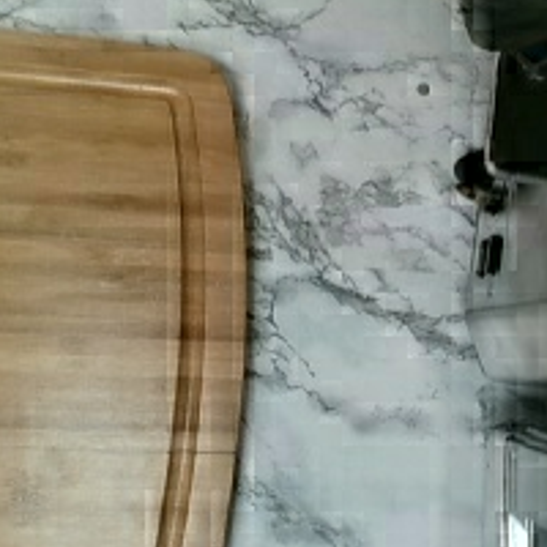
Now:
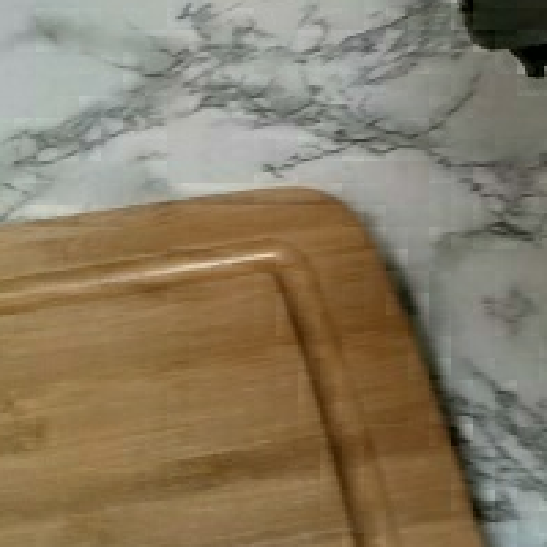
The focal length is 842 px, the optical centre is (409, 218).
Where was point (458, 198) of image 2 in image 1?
[294, 78]
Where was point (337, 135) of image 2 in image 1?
[230, 14]
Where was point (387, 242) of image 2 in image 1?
[242, 96]
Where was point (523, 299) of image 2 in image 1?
[313, 149]
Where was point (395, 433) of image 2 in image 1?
[216, 206]
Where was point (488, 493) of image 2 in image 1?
[261, 246]
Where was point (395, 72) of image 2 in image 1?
out of view
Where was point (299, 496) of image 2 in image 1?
[158, 225]
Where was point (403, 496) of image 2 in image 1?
[212, 238]
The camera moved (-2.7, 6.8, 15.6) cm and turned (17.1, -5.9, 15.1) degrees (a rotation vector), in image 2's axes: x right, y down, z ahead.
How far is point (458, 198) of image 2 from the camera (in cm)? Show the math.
In image 1: (294, 78)
Lens distortion: small
Corrected for the turn = (294, 78) rotated by (-17.1, 5.9, -15.1) degrees = (382, 352)
Parallax in y = 352 - 198 = 154 px
Pixels from centre = 352 - 218 = 134 px
Depth = (focal length * move down - pixels from centre * move ahead) / parallax = (842 * 6.8 - 134 * 15.6) / 154 = (5725.6 - 2090.4) / 154 = 3635.2 / 154 = 23.6 cm
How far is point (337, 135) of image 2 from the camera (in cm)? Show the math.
In image 1: (230, 14)
Lens distortion: small
Corrected for the turn = (230, 14) rotated by (-17.1, 5.9, -15.1) degrees = (309, 308)
Parallax in y = 308 - 135 = 173 px
Pixels from centre = 308 - 218 = 90 px
Depth = (focal length * move down - pixels from centre * move ahead) / parallax = (842 * 6.8 - 90 * 15.6) / 173 = (5725.6 - 1404) / 173 = 4321.6 / 173 = 25.0 cm
